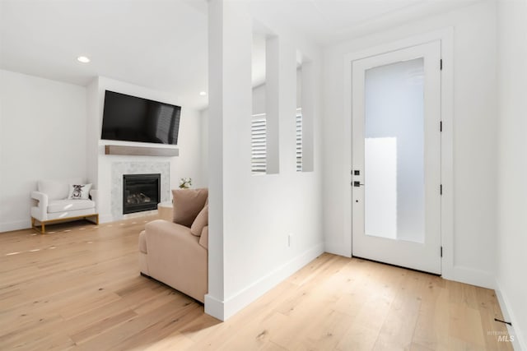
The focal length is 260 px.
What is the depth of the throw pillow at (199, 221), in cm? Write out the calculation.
Endpoints: (208, 204), (190, 231)
Actual size: about 27.0 cm
Apparent size = sqrt((208 - 190)^2 + (231 - 204)^2) = 32 px
Distance = focal length * actual size / apparent size = 260 * 27.0 / 32 = 219.4 cm
